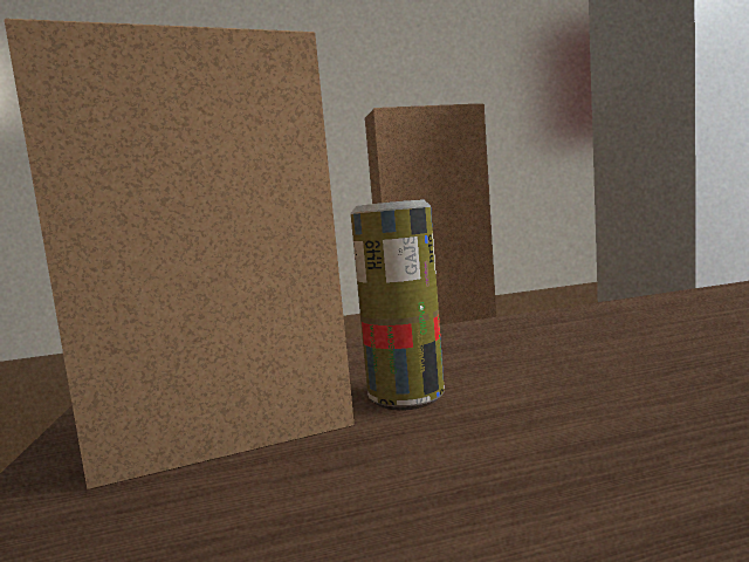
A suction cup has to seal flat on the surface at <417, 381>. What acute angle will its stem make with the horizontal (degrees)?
0 degrees

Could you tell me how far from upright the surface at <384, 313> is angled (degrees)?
0 degrees

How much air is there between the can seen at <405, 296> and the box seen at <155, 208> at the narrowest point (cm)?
2.0 cm

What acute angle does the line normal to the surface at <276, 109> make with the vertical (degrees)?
90 degrees

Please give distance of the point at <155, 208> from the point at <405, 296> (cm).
15.0 cm

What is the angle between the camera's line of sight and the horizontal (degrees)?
7 degrees

